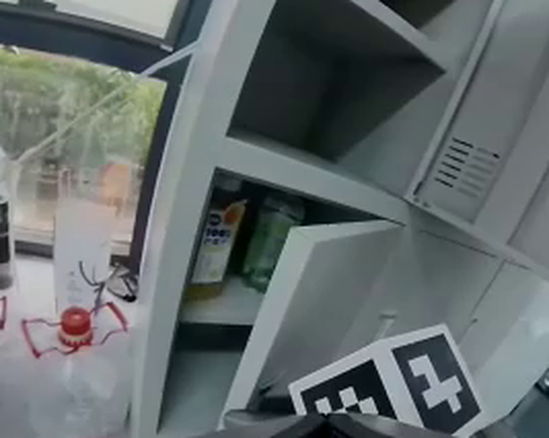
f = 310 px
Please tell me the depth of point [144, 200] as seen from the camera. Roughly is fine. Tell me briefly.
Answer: I'd say 0.95 m.
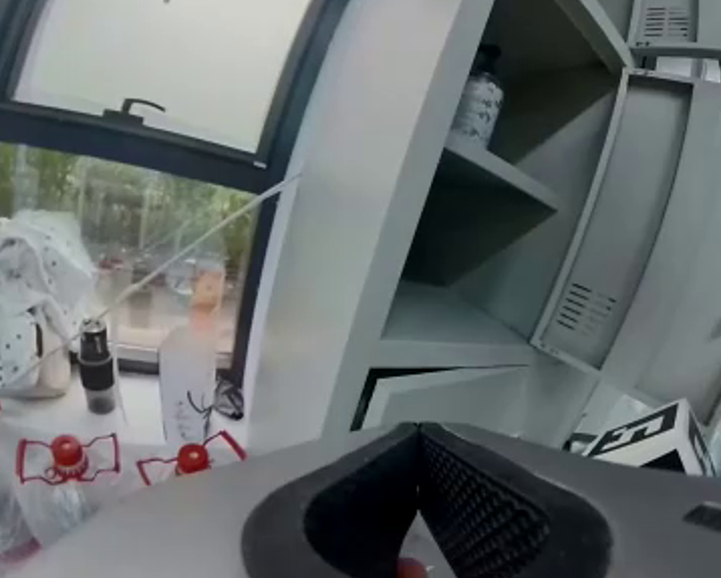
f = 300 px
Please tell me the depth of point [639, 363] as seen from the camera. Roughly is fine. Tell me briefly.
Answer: I'd say 0.26 m.
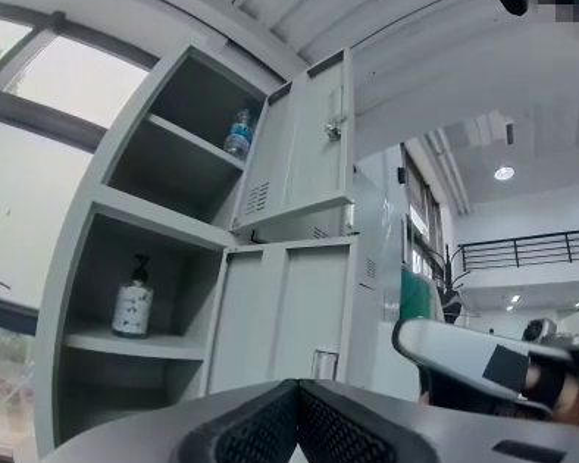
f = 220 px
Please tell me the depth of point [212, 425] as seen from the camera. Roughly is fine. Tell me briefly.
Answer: I'd say 0.05 m.
